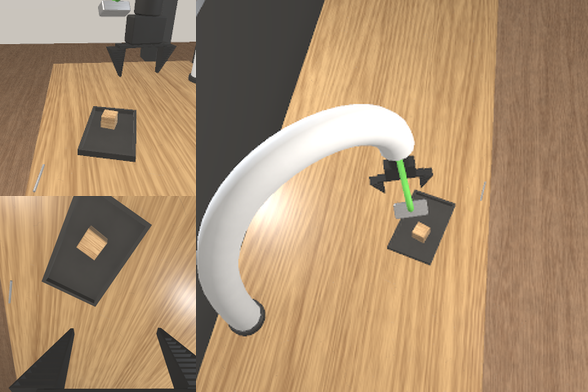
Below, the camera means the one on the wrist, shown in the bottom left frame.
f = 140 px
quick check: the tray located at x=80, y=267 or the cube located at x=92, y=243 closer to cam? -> The cube is the nearer one.
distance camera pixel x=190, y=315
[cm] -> It's roughly 32.7 cm from the lens.
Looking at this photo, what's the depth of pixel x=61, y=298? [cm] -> 32.9 cm or so.
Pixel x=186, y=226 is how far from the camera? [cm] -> The depth is 23.0 cm.
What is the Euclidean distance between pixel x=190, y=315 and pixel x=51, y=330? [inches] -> My estimate is 13.9 in.
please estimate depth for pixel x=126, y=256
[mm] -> The camera is 250 mm from pixel x=126, y=256.
